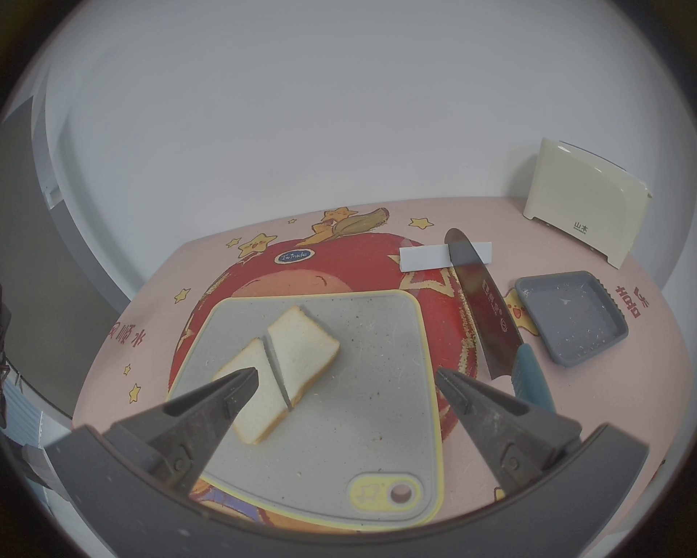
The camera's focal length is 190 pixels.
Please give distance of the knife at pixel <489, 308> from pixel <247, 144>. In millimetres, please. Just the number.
476
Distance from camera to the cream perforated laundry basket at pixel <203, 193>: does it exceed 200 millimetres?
Not found.
